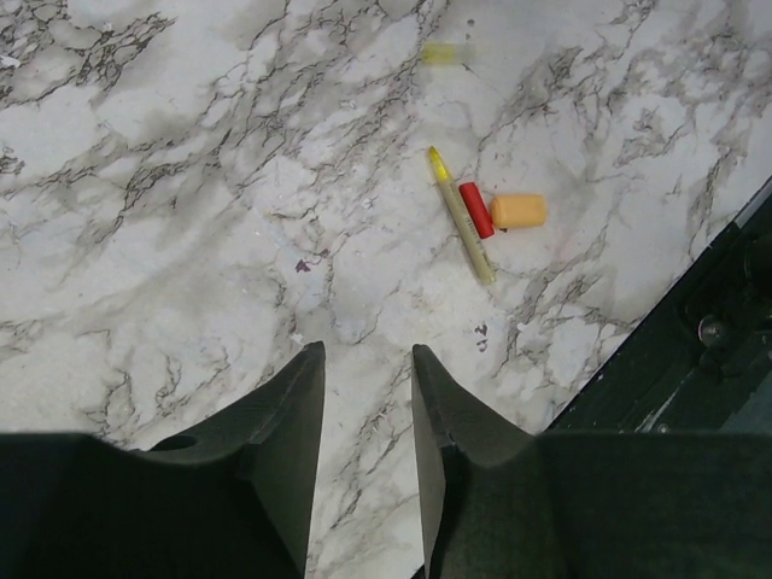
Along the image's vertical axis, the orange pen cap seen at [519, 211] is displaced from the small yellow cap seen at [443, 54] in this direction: down.
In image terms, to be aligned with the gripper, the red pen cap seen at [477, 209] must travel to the left.
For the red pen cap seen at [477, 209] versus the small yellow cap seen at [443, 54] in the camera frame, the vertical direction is down.
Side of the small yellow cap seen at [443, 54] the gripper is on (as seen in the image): left
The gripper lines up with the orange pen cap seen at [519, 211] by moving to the right.
